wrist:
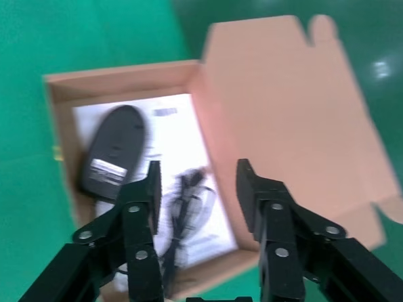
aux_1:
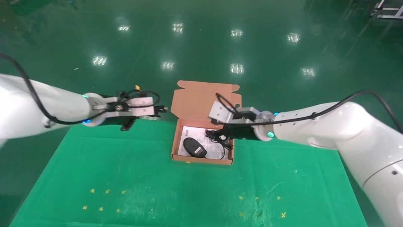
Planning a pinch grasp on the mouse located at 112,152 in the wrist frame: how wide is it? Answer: 5.3cm
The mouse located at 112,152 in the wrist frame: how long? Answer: 10.6cm
